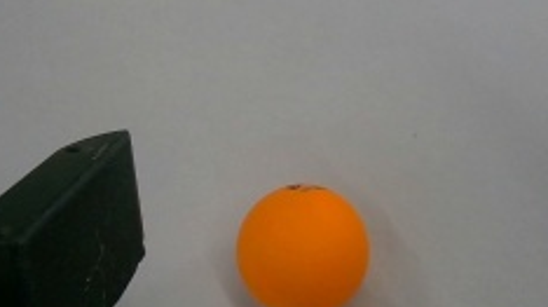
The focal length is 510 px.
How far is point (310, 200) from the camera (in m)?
0.150
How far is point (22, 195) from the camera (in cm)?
7.5
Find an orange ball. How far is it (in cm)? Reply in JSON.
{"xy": [300, 235], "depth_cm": 14.4}
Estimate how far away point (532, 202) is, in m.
0.184
